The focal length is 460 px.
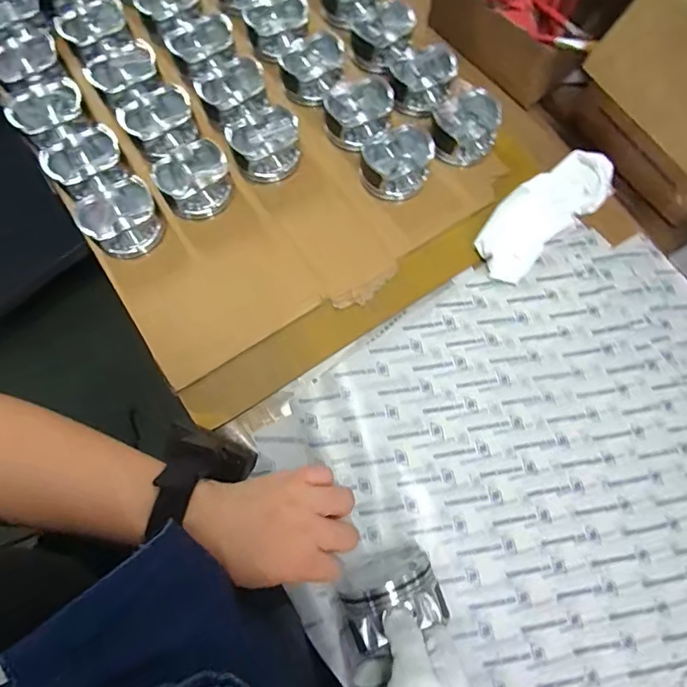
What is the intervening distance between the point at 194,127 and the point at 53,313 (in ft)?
2.75

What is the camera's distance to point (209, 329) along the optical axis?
1.655ft

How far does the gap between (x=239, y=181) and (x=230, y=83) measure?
0.467ft

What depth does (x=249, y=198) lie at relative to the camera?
0.54 metres

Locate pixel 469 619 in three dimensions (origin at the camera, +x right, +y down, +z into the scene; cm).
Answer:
(11.5, 25.3, 41.8)

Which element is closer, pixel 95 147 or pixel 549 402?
pixel 549 402

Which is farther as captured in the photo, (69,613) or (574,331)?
(574,331)

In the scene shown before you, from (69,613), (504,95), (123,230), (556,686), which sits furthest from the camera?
(504,95)

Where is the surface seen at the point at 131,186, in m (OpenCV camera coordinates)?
(-0.238, -0.176, 0.512)

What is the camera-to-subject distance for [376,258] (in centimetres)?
52.8

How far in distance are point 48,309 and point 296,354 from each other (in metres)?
0.95

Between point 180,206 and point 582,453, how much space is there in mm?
510

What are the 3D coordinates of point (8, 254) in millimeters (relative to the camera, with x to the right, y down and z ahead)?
(-712, -189, 970)

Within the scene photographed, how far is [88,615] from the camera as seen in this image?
0.628ft

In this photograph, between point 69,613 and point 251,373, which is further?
point 251,373

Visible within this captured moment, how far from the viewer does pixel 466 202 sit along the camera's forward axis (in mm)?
556

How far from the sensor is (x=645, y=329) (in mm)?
513

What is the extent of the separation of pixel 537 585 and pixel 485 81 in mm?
594

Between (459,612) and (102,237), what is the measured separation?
512 millimetres

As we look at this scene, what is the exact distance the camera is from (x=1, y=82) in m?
0.55

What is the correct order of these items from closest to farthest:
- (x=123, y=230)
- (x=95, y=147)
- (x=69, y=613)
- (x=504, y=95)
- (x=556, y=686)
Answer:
(x=69, y=613) → (x=556, y=686) → (x=123, y=230) → (x=95, y=147) → (x=504, y=95)

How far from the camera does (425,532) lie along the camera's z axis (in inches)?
17.26

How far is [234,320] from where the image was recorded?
1.662 ft
